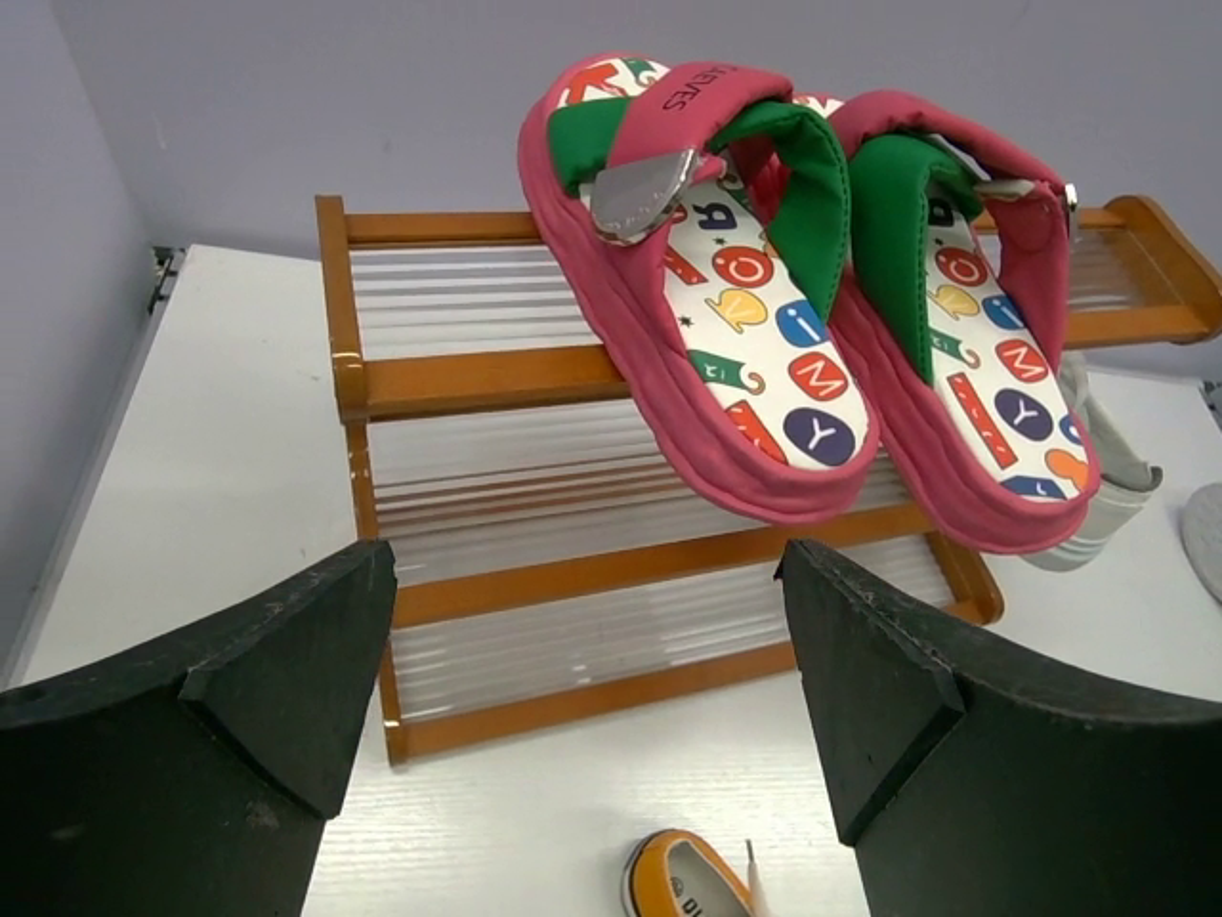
To grasp the pink shoe at (642, 153), what opening width is needed, in millimeters?
109 millimeters
Say the depth of the orange shoe at (676, 877). Use millimeters.
437 millimeters
Estimate how far from the lens the pink shoe at (642, 153) is. Use millimeters.
275 millimeters
Give an estimate of the distance between the orange shoe at (676, 877) and the pink shoe at (642, 153). Use millimeters.
392 millimeters
